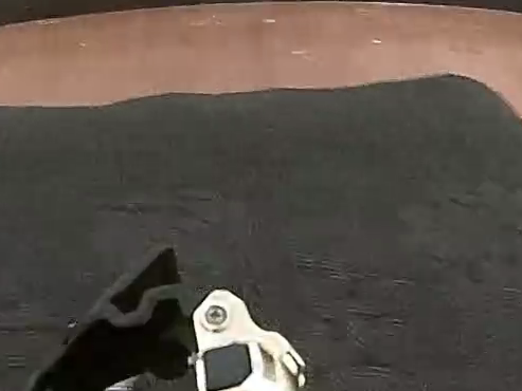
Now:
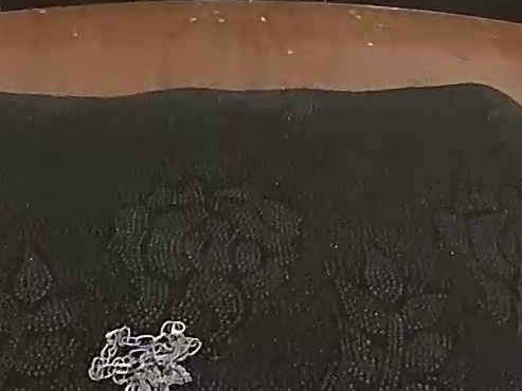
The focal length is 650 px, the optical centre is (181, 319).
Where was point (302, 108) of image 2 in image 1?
[275, 108]
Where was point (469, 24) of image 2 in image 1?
[475, 18]
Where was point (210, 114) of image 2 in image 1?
[186, 119]
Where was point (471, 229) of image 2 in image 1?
[436, 218]
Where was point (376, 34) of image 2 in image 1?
[382, 31]
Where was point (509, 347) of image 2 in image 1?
[468, 330]
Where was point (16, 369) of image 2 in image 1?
out of view
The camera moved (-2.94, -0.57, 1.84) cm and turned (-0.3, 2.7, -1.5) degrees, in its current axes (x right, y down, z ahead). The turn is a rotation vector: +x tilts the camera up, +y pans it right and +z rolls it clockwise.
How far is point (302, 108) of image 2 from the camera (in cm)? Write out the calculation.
Match in image 1: (275, 108)
Lens distortion: too large to triangulate
Estimated depth ≈ 38.0 cm
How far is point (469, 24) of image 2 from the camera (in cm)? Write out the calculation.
Match in image 1: (475, 18)
Lens distortion: too large to triangulate
Estimated depth ≈ 137.7 cm
